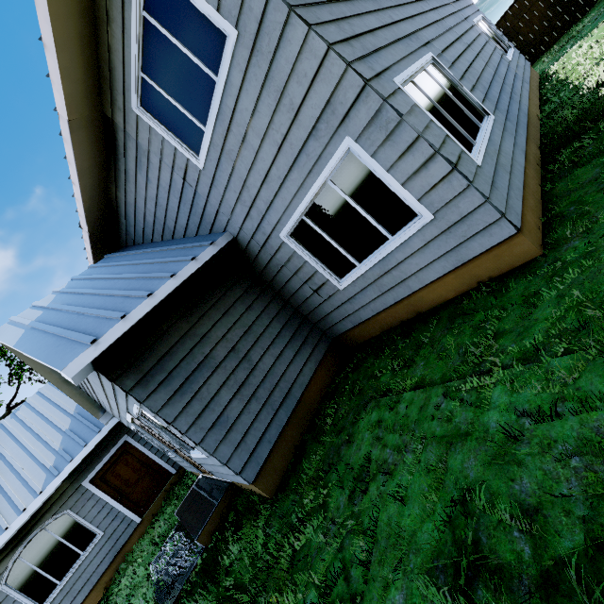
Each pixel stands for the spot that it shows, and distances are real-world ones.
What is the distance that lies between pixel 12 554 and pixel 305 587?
35.0ft

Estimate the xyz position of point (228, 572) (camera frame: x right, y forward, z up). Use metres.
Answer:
(-1.07, 4.43, -3.96)

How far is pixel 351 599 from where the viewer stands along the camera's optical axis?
2.45 meters

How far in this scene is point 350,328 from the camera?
5824 millimetres

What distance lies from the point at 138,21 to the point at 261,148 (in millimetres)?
2071

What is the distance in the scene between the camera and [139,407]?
4.57 meters

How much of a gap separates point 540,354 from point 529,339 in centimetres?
22

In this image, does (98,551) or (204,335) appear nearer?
(204,335)

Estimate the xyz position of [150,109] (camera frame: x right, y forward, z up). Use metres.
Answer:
(-2.33, 4.64, 2.95)

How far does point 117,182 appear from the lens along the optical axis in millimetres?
6230

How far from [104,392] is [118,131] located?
4.64 metres

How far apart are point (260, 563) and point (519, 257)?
4785 mm

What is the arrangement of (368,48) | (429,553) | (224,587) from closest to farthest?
(429,553) → (368,48) → (224,587)

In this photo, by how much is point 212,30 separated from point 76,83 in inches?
96.5

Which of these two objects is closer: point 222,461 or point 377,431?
point 377,431

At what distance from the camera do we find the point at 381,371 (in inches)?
183

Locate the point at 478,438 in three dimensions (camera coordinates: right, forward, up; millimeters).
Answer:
(1464, 2512, -1134)

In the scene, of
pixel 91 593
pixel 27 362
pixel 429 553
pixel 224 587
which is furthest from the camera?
pixel 91 593

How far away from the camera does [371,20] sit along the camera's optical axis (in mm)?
3895

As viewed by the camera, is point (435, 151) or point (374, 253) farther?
point (374, 253)

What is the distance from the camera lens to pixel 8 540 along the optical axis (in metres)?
8.51

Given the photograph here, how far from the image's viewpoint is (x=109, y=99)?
480 cm

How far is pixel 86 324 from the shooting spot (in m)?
4.54
